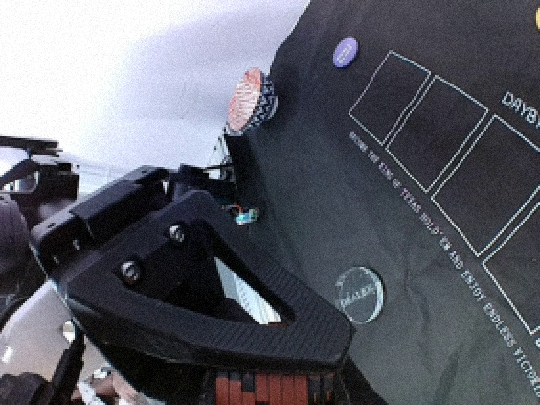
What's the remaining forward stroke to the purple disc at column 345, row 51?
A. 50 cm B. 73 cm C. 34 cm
C
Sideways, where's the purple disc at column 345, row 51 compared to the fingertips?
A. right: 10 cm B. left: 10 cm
A
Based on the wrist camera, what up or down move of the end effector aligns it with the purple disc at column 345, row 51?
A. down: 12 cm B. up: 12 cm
B
